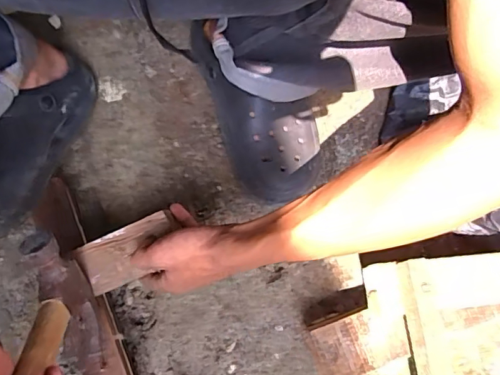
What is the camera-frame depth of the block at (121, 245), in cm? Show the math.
Edge pixels: (82, 269), (179, 225)
Real size parallel to the image plane ≈ 10.9 cm
Size in the image = √((179 − 82)² + (269 − 225)²) = 107 px
Focal length ≈ 460 px
Distance from the camera = focal length × real size / size in the image = 460 × 10.9 / 107 = 46.9 cm
